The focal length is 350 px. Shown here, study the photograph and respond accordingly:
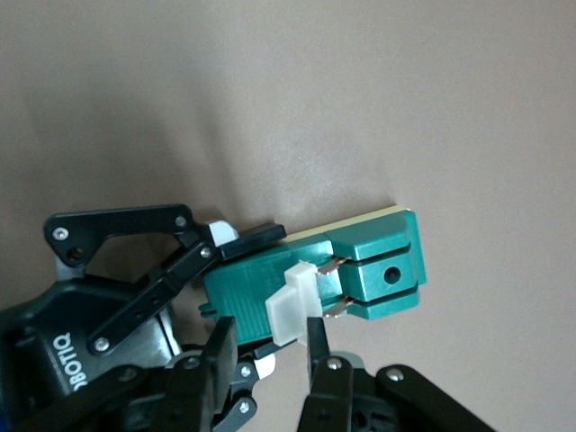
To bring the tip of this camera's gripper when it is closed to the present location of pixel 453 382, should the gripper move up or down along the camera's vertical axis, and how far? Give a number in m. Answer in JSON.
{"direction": "down", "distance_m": 0.056}

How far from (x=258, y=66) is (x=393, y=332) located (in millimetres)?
184

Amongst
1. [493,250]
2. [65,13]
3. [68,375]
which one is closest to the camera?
[68,375]

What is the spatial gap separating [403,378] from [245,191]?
0.129 meters

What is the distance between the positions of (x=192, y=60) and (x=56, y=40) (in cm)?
6.7

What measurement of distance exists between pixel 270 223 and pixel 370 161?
7.0 cm

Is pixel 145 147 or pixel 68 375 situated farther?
pixel 145 147

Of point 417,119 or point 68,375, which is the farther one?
point 417,119

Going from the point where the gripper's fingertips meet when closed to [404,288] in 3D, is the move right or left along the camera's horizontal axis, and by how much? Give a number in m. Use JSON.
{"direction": "right", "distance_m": 0.067}

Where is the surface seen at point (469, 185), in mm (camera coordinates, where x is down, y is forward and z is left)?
(-20, 221, -114)

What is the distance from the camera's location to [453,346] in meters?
0.237

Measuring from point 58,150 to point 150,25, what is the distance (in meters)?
0.082

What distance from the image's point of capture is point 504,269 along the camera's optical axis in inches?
9.21

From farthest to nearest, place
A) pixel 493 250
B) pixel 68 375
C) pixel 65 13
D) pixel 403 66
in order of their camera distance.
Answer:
pixel 493 250
pixel 403 66
pixel 65 13
pixel 68 375

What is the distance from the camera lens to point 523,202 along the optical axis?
0.229m

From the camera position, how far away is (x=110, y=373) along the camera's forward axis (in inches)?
4.26

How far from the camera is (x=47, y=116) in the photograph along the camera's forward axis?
179 mm

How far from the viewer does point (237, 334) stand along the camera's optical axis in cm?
17.2

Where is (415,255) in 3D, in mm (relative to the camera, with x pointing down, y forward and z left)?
(21, 191, -69)

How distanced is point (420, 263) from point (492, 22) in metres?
0.152

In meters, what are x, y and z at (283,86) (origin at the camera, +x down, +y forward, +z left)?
(-0.073, 0.195, 0.004)

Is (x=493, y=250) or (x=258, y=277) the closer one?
(x=258, y=277)

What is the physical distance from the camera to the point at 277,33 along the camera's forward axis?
191mm

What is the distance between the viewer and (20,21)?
0.564 feet

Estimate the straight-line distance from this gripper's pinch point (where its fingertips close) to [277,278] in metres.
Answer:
0.032

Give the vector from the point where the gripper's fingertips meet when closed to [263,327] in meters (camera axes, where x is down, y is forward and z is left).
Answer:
(-0.002, 0.018, 0.003)

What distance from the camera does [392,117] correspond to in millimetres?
207
